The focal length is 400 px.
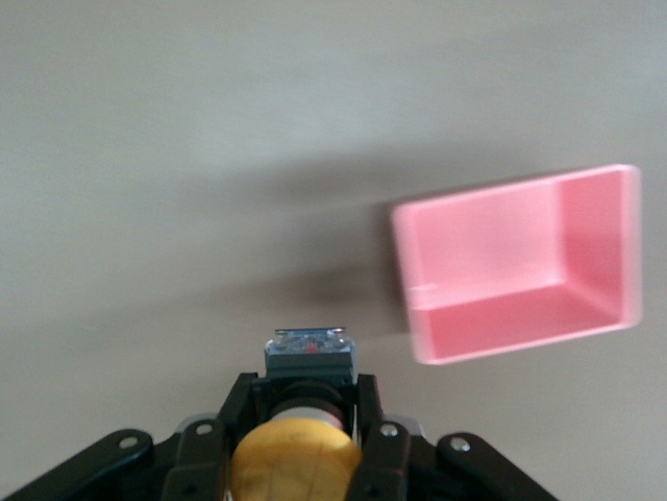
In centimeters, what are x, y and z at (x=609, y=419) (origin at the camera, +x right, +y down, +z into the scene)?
(25.1, 15.3, 36.7)

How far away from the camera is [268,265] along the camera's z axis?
1.047 feet

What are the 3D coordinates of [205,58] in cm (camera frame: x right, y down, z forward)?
(-9.2, -13.6, 28.2)

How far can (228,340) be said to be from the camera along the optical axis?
33.3 centimetres

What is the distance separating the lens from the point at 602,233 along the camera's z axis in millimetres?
270

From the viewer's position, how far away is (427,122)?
298 mm

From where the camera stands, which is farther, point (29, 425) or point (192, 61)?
point (29, 425)

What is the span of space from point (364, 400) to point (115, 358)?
0.278 metres

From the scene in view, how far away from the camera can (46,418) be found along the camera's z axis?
1.123 feet

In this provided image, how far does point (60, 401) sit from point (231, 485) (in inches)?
12.38

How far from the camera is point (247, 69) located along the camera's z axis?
0.934 feet

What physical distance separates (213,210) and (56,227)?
0.395ft

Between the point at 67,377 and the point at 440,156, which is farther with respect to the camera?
the point at 67,377

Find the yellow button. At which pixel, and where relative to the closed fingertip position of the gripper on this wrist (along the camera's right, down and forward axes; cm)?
[294,459], offset (0.0, -0.4, -5.7)

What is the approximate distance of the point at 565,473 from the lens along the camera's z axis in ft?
1.242

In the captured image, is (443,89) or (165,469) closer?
(165,469)

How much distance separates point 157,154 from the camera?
0.296 metres

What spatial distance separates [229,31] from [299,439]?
0.896 ft
